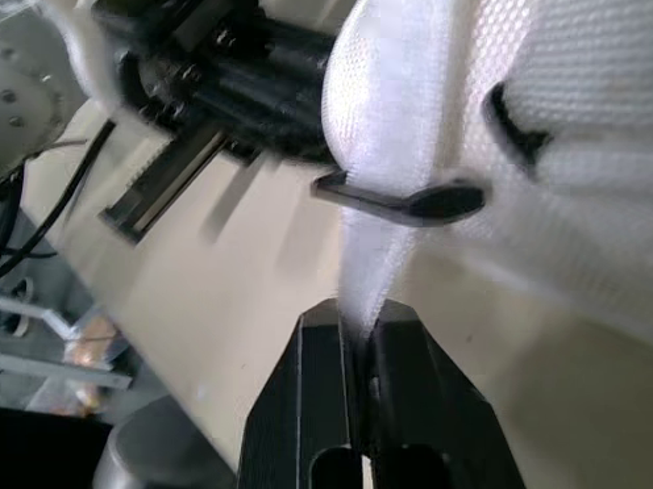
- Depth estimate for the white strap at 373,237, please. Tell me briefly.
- The distance between the lens and the white strap at 373,237 is 0.080 metres.
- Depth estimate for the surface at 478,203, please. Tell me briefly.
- The distance between the lens and the surface at 478,203 is 0.070 metres.
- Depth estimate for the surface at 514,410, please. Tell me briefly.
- The distance between the lens and the surface at 514,410 is 0.108 metres.
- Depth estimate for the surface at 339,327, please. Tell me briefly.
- The distance between the lens and the surface at 339,327 is 0.081 metres.
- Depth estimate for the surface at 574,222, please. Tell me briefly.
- The distance between the lens and the surface at 574,222 is 0.071 metres.
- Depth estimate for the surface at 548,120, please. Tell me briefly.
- The distance between the lens and the surface at 548,120 is 0.066 metres.
